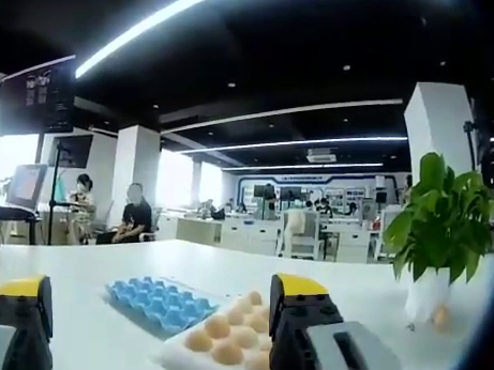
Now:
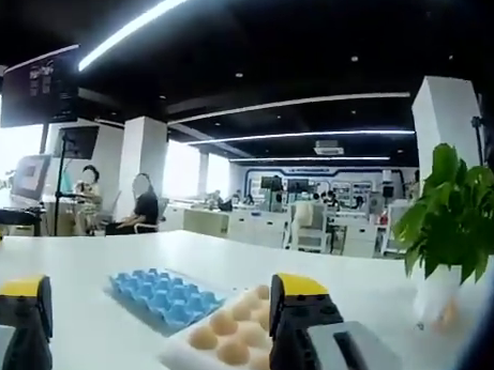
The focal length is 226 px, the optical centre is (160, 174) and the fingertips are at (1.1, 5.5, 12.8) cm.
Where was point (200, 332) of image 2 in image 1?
[196, 336]
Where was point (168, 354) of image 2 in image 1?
[165, 356]
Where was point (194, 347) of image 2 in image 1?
[190, 349]
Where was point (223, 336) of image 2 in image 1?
[218, 339]
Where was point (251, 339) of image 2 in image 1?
[244, 342]
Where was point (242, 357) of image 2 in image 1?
[236, 358]
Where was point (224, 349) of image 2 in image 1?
[218, 351]
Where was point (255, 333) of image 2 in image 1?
[247, 336]
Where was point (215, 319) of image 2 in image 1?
[210, 323]
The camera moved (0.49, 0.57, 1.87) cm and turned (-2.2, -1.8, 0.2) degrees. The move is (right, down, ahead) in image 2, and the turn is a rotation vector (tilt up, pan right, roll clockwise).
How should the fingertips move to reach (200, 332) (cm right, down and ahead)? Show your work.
Same point in image 1: (196, 336)
Lens distortion: too large to triangulate
Depth by eye ≈ 25.9 cm
Right of the camera ≈ 5.7 cm
Down from the camera ≈ 22.4 cm
Offset = (right, down, depth) - fingertips = (5.7, 22.4, 25.9) - (1.1, 5.5, 12.8) = (4.6, 16.9, 13.1) cm
Between the fingers? no
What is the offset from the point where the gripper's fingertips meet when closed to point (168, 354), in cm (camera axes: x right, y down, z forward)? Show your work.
Same point in image 1: (165, 356)
Lens distortion: too large to triangulate
Depth by eye ≈ 23.8 cm
Right of the camera ≈ 1.1 cm
Down from the camera ≈ 24.8 cm
Offset = (right, down, depth) - fingertips = (1.1, 24.8, 23.8) - (1.1, 5.5, 12.8) = (0.0, 19.3, 11.0) cm
Between the fingers? no
